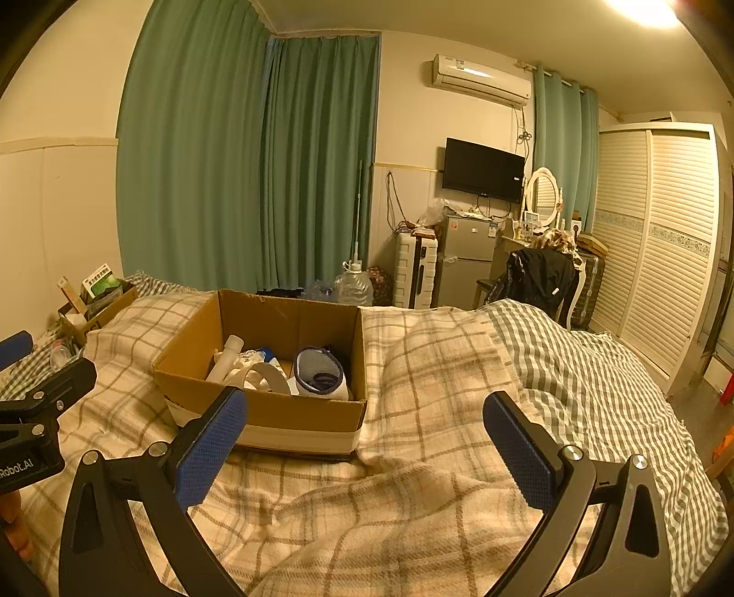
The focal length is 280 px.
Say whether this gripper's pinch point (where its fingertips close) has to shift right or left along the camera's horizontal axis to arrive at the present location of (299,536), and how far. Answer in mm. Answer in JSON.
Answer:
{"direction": "left", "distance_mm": 61}

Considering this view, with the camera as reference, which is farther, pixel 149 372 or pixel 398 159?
pixel 398 159

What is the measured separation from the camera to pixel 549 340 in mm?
380

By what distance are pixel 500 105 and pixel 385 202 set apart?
144.0cm

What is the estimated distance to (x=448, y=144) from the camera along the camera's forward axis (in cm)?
192.0

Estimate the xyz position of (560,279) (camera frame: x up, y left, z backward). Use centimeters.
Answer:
(14.1, -96.6, -116.7)

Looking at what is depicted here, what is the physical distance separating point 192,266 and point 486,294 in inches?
65.44

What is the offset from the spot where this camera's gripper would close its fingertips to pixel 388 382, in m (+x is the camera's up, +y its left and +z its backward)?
(-0.068, -0.030, -0.261)

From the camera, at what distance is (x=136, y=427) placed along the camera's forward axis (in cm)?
21.2

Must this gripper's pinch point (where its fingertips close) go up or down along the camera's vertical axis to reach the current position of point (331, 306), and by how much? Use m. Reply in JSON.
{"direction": "up", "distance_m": 0.038}

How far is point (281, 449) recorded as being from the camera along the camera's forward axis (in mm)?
267

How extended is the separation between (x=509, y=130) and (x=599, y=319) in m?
1.89

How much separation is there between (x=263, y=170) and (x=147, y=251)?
146.0cm

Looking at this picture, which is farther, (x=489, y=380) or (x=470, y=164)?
(x=470, y=164)

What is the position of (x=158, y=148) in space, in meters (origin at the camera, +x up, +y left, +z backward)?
(0.676, 0.886, -0.808)

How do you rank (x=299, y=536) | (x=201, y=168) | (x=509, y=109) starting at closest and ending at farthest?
(x=299, y=536) < (x=201, y=168) < (x=509, y=109)

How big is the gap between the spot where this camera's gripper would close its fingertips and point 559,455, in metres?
0.09

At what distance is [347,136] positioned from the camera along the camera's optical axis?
78.97 inches

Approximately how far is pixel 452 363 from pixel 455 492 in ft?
0.72

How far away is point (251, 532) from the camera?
7.57 inches

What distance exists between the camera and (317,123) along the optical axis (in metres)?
1.95

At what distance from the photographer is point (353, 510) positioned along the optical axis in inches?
7.98

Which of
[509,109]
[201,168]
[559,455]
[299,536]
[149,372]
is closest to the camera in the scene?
[559,455]

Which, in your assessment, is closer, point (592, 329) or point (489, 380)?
point (489, 380)

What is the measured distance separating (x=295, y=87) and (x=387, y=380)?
251.7 centimetres

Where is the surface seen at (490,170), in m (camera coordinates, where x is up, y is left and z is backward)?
(1.140, -1.026, -1.989)

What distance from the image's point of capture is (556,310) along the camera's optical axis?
1245 millimetres
